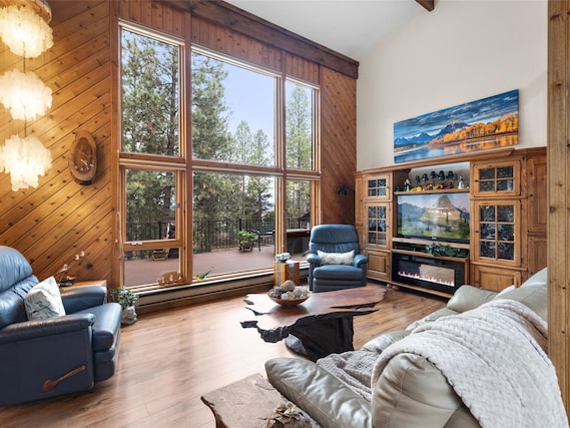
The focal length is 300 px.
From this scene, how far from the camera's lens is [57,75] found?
345cm

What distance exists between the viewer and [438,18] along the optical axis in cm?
495

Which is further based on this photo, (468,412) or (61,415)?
(61,415)

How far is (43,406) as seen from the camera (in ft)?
6.94

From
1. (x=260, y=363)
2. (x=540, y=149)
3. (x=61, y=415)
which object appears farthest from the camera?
(x=540, y=149)

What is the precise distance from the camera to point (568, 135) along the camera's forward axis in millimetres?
1256

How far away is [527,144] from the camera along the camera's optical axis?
4.08 m

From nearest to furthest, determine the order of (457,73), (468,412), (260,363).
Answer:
(468,412)
(260,363)
(457,73)

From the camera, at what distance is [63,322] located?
210cm

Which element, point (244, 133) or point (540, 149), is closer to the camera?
point (540, 149)

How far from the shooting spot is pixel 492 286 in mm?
4000

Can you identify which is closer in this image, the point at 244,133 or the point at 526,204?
the point at 526,204

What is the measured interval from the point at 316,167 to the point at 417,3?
324 cm

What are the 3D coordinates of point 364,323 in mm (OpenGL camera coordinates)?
(939, -1296, -3558)

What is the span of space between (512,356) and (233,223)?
4.53 meters

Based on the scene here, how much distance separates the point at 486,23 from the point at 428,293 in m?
4.10

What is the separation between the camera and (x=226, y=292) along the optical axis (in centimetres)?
464

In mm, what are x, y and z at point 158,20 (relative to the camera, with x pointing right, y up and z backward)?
(-1717, 2629, -4076)

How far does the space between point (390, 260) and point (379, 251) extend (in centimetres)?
28

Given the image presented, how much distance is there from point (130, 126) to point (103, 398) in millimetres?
3187

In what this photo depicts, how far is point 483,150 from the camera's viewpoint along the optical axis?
14.5ft

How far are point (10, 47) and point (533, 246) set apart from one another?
6174mm

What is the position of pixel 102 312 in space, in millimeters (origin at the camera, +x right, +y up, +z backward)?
(-1584, -853, -2603)
